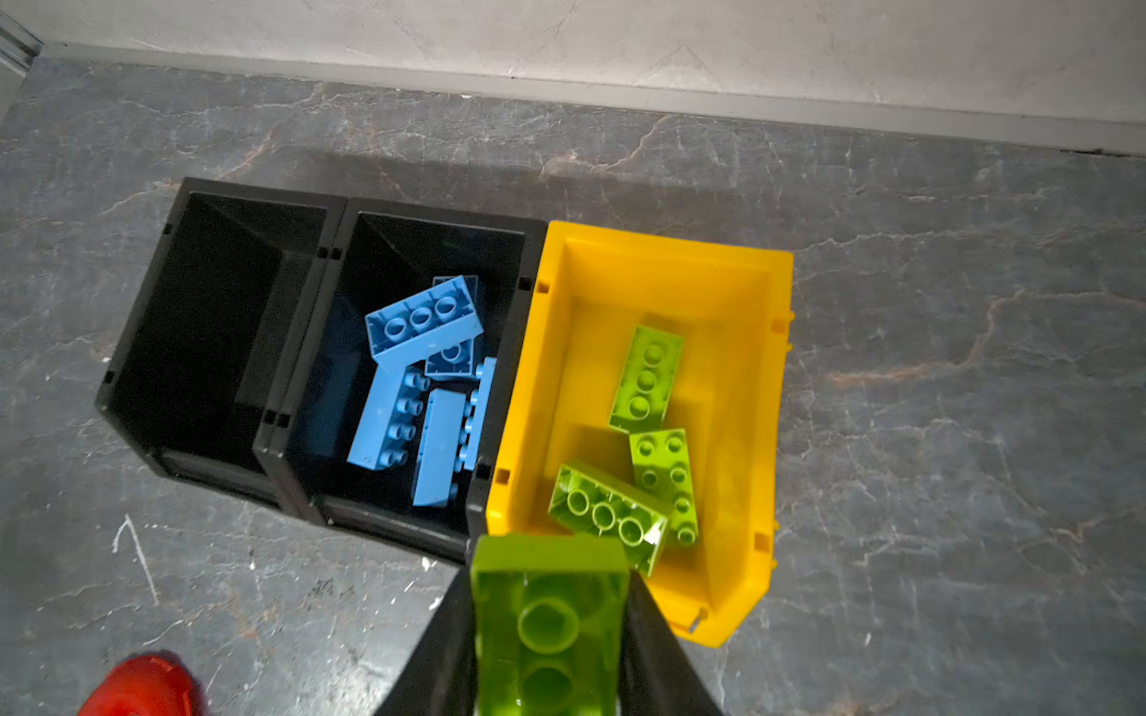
Operator: distance from camera to the black end bin located at [200, 366]? Answer in a sentence.
Robot: The depth is 10.9 in.
Operator: distance from camera to the yellow container? Answer in a sentence.
Robot: The depth is 9.1 in.
Operator: distance from camera to the green brick located at [654, 349]? Answer in a sentence.
Robot: The depth is 10.0 in.
Operator: distance from camera to the lime green lego located at [551, 585]? Answer in a sentence.
Robot: The depth is 2.9 in.
Operator: Wider than 2 in? I mean the green brick located at [654, 349].
Robot: no
Operator: length the green brick located at [654, 349] please
Tell me briefly.
Robot: Best guess, 2.4 in.
